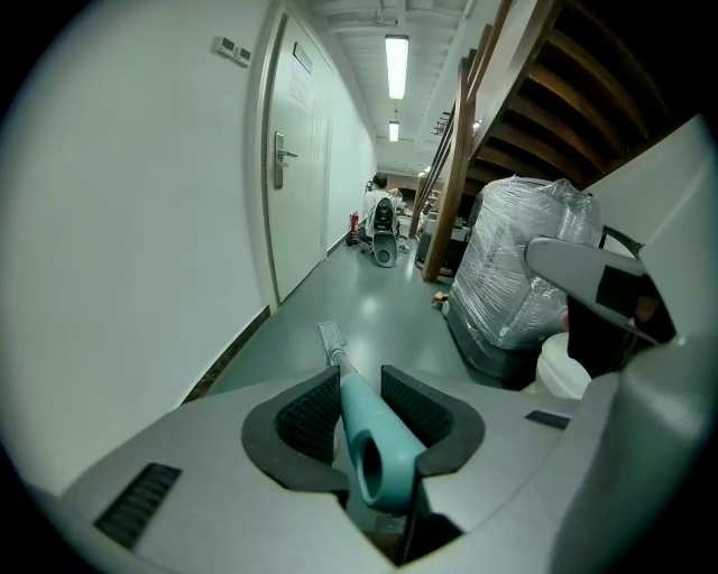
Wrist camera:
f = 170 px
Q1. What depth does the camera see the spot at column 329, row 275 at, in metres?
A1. Around 1.853 m.

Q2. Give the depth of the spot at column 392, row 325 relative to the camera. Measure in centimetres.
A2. I'd say 125.7 cm.

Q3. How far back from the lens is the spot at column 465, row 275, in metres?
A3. Maybe 1.135 m.

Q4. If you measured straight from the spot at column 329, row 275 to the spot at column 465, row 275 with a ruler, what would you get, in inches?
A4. Roughly 52.1 in.

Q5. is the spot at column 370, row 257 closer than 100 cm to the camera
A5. No

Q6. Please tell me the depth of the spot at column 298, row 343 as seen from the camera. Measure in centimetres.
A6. Depth: 101.2 cm.

